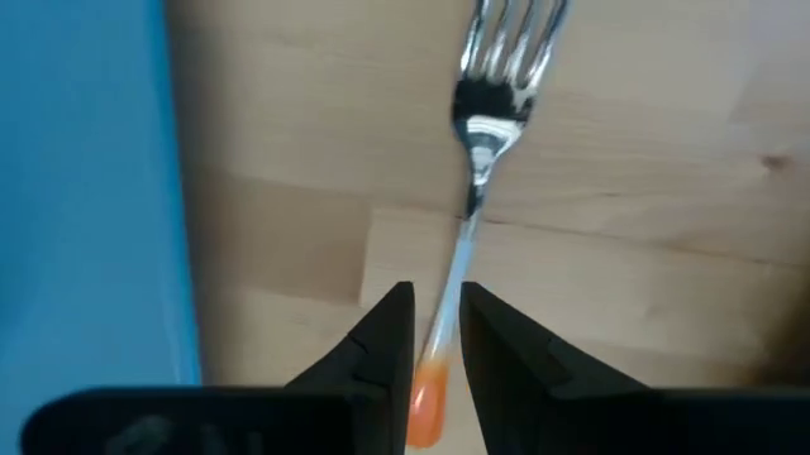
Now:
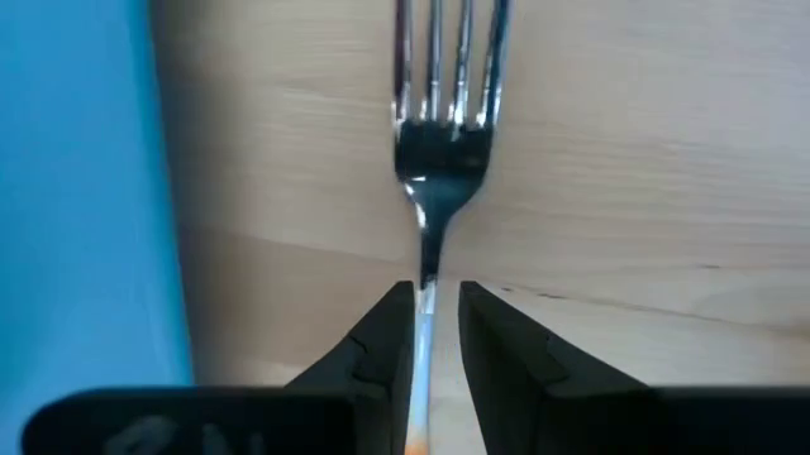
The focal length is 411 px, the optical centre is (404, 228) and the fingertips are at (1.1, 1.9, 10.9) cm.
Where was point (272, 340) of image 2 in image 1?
[258, 268]
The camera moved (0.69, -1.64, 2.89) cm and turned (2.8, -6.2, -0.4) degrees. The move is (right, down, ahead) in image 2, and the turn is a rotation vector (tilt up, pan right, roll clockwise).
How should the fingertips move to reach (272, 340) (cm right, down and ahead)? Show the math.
Same point in image 1: (258, 268)
Lens distortion: small
With the camera's turn undone = (258, 268) rotated by (-2.8, 6.2, 0.4) degrees = (305, 286)
Disparity in y = 286 − 340 = -54 px
Pixels from centre = 286 − 228 = 58 px
Depth = (focal length × move down − pixels from centre × move ahead) / disparity = (411 × (-1.64) − 58 × 2.89) / (-54) = (-674.04 − 167.62) / (-54) = -841.66 / (-54) = 15.6 cm
Right of the camera = (x − centre x) × depth / focal length = (272 − 404) × 15.6 / 411 = -5.0 cm
Down from the camera = (y − centre y) × depth / focal length = (340 − 228) × 15.6 / 411 = 4.3 cm
From the fingertips = (right, down, depth) − fingertips = (-5.0, 4.3, 15.6) − (1.1, 1.9, 10.9) = (-6.1, 2.4, 4.7) cm
Between the fingers? no
